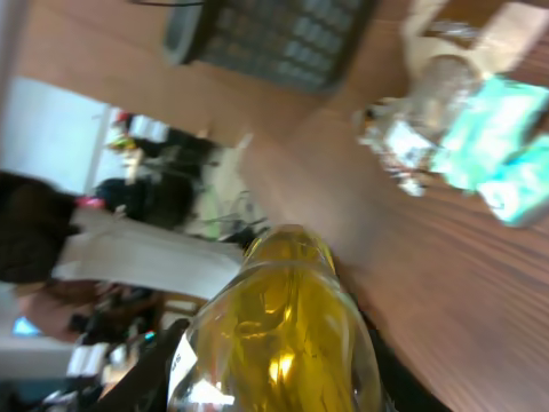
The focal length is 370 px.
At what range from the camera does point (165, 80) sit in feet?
2.78

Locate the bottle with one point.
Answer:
[285,321]

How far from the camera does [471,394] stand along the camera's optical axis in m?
0.34

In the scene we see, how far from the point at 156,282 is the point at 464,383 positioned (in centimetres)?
33.0

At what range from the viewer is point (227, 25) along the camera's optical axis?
1.712ft

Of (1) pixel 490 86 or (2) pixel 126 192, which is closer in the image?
(1) pixel 490 86

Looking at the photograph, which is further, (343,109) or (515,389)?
(343,109)

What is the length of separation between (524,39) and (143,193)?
138.89 inches

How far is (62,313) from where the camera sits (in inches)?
67.55

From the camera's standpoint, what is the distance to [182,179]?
11.675 ft

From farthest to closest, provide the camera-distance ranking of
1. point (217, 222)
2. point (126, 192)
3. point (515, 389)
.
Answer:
point (126, 192) > point (217, 222) > point (515, 389)

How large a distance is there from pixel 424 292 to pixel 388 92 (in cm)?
29.3

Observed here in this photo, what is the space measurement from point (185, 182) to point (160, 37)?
284.5cm

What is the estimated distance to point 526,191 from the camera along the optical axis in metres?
0.32

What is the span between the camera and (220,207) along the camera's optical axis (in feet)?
10.07

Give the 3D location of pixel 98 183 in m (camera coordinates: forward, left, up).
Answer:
(3.661, 1.723, 0.220)

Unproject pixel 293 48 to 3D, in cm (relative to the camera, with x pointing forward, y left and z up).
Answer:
(57.7, -3.0, 24.6)

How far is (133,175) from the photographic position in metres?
3.54
